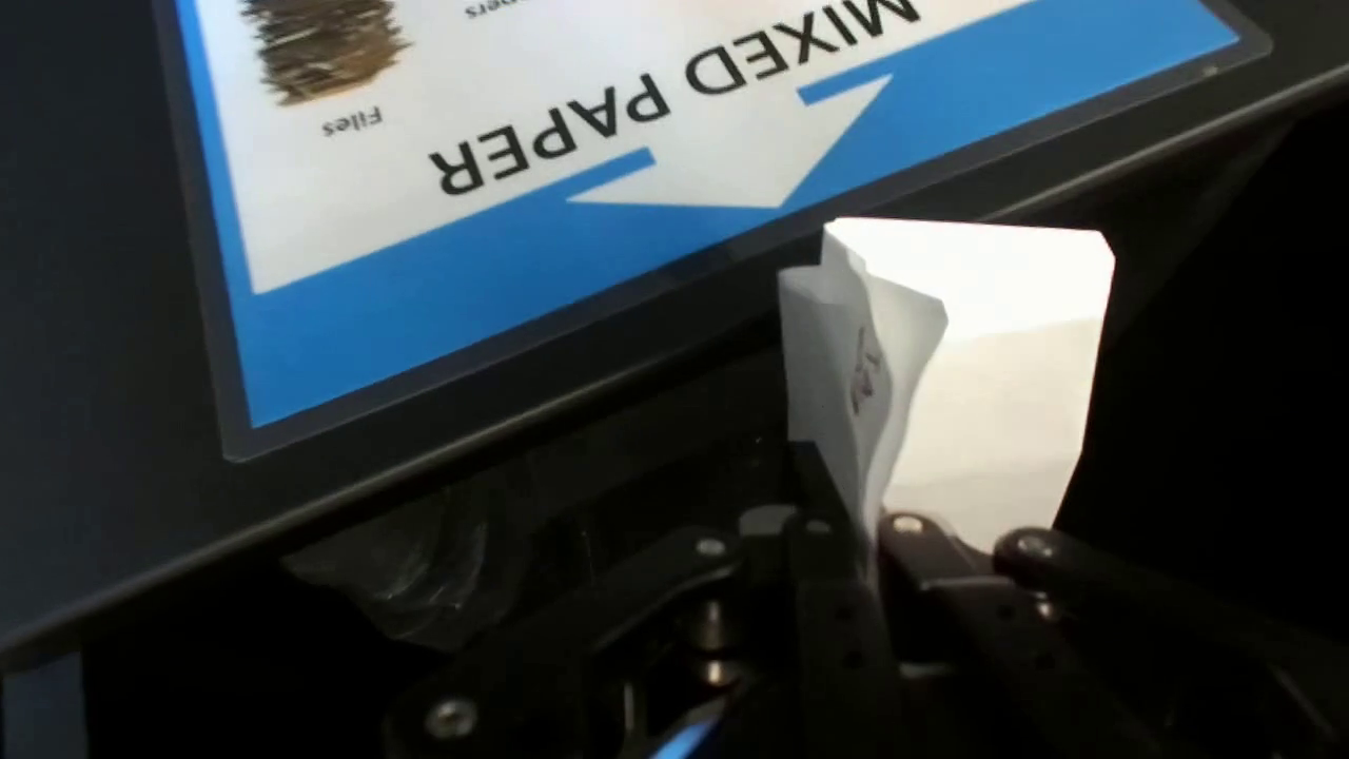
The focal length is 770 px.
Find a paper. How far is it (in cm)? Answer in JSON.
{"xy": [939, 409], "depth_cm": 12.9}
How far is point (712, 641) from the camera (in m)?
0.12
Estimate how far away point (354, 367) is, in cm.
18.6
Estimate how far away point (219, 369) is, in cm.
18.8
